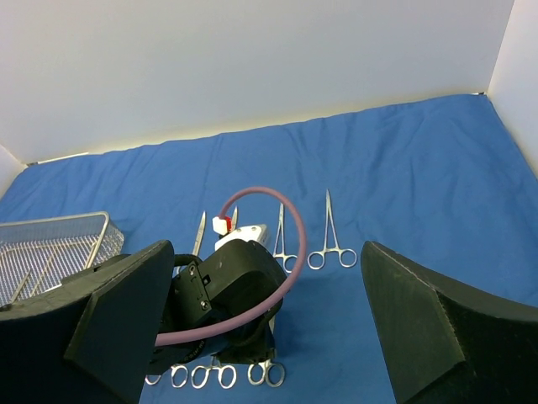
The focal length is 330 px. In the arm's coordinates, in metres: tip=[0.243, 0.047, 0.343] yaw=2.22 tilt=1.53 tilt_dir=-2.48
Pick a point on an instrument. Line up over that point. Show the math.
Instrument: at (337, 248)
Where the gripper would land: (339, 378)
Offset right in the picture ~ 0.021 m
Offset up in the picture ~ 0.185 m
Picture right, in the arm's axes = (cos(yaw), sin(yaw)) = (cos(2.22), sin(2.22)) = (-0.605, 0.797)
Picture up, in the arm's axes = (-sin(yaw), cos(yaw)) = (-0.797, -0.605)
Move = offset right * picture right + offset up * picture up = 0.021 * (-0.605, 0.797) + 0.185 * (-0.797, -0.605) = (-0.160, -0.095) m
New position = tip + move = (0.243, 0.047) + (-0.160, -0.095) = (0.083, -0.048) m
Distance to move = sqrt((-0.160)**2 + (-0.095)**2) = 0.186 m
Lined up before the move (within 0.02 m)? 0.186 >= 0.02, so no
